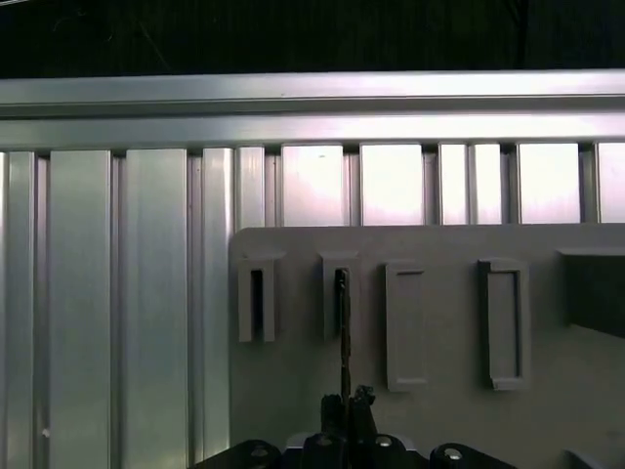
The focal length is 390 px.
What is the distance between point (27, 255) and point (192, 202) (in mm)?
89

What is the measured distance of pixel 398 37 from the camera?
1011 mm

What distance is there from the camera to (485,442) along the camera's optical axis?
18.6cm

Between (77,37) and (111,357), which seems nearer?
(111,357)

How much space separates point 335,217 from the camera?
19.4 cm

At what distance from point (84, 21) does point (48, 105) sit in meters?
1.08

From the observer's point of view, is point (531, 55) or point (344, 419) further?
point (531, 55)

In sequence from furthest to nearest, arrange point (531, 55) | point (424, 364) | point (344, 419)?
point (531, 55) → point (424, 364) → point (344, 419)

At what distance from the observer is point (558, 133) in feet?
0.64

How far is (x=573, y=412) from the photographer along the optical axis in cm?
18.5

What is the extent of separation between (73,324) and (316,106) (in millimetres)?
167

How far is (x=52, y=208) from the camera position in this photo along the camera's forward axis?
19.6 centimetres

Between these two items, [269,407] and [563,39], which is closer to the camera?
[269,407]

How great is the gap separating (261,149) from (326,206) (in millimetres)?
45

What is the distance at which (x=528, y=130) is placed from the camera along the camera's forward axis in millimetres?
195

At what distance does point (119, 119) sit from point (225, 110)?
5.5 centimetres

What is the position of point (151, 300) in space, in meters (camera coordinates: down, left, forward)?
(0.031, 0.081, 0.195)

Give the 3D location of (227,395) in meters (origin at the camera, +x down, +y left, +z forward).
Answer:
(0.079, 0.043, 0.193)

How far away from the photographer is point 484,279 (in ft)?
0.60

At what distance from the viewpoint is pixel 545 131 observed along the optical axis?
7.67 inches

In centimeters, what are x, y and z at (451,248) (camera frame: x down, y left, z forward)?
(0.5, -6.7, 18.7)

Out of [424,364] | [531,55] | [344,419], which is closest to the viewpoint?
[344,419]

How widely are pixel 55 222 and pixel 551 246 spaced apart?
0.25m
